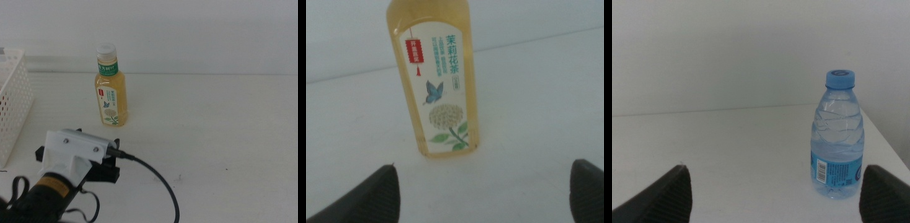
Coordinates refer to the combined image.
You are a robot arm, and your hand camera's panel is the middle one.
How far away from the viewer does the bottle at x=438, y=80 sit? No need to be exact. 22 centimetres
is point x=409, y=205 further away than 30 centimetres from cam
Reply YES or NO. NO
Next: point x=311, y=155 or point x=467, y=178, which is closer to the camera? point x=467, y=178
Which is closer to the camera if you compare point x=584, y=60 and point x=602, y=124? point x=602, y=124
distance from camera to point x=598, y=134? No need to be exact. 27 centimetres
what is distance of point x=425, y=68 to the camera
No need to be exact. 21 centimetres
